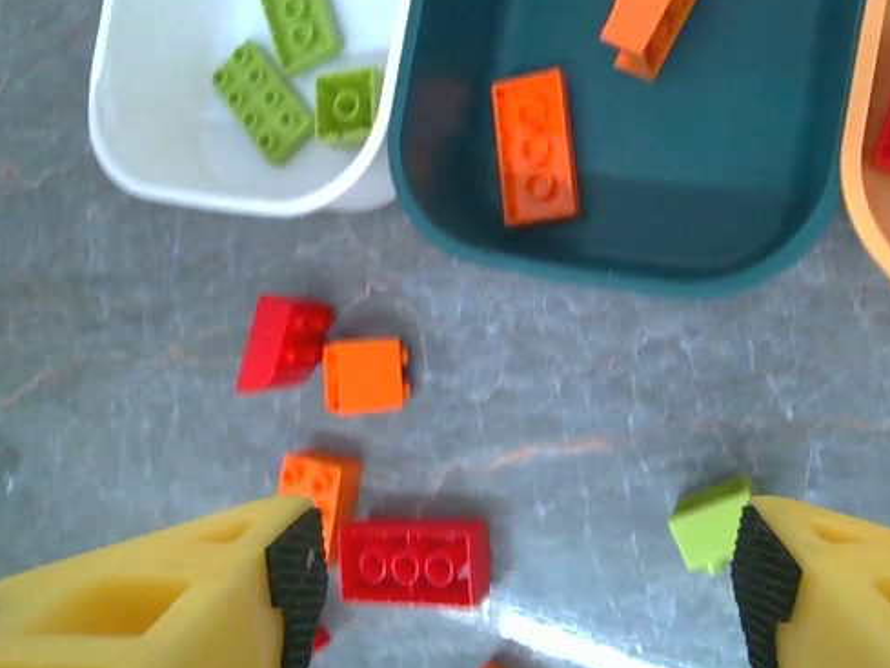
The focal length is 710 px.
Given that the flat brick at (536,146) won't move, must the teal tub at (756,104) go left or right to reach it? left
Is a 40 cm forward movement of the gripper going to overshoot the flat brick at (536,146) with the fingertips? yep
